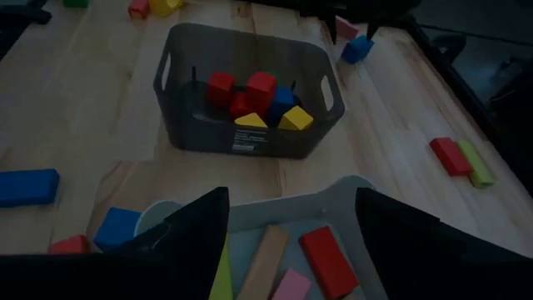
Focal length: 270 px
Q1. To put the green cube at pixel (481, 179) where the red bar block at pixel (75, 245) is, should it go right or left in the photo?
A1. left

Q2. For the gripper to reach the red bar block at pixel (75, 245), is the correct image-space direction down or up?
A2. down

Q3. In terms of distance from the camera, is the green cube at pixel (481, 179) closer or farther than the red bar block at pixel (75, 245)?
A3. farther

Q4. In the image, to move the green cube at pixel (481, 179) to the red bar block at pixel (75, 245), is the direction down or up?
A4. down

